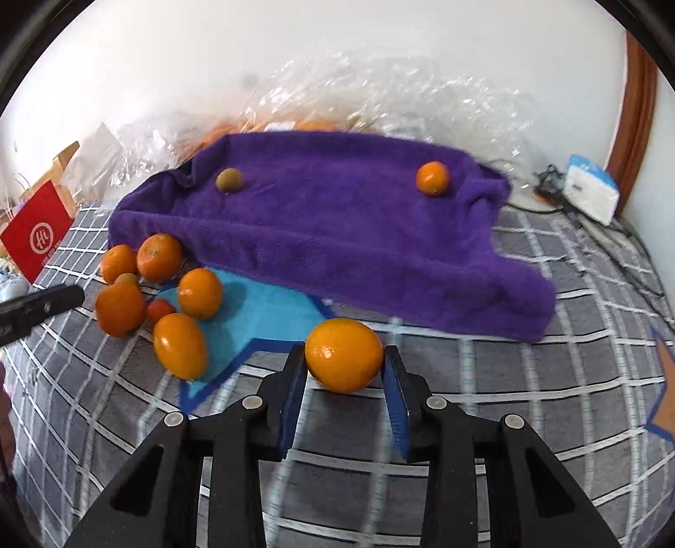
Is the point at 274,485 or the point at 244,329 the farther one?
the point at 244,329

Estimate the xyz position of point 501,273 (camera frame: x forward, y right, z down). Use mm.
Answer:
(123, 89, -1)

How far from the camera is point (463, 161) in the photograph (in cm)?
24.5

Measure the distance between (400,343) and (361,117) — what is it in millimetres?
323

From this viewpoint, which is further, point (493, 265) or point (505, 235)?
point (505, 235)

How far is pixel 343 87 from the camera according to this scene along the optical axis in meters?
0.333

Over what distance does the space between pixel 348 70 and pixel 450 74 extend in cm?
15.4

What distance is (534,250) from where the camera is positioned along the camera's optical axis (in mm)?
185

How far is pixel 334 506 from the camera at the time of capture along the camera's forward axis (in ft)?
0.269

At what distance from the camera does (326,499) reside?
0.084 metres

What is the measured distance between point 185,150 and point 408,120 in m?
0.320

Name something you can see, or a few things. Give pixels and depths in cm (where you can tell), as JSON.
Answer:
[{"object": "greenish-brown fruit", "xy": [228, 180], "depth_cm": 24.7}, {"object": "tissue pack", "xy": [592, 191]}, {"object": "small orange", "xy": [432, 178], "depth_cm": 22.4}, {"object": "grey checked cloth", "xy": [511, 401], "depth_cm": 10.8}, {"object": "purple towel", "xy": [339, 234]}]

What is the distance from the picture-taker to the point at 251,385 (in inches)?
5.01

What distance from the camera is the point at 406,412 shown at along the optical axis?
0.228 feet

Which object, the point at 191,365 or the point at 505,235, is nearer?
the point at 191,365

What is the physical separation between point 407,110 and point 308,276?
0.976 feet

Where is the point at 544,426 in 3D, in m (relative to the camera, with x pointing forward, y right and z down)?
(0.092, 0.113, 0.082)

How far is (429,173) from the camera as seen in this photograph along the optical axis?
22.6 centimetres
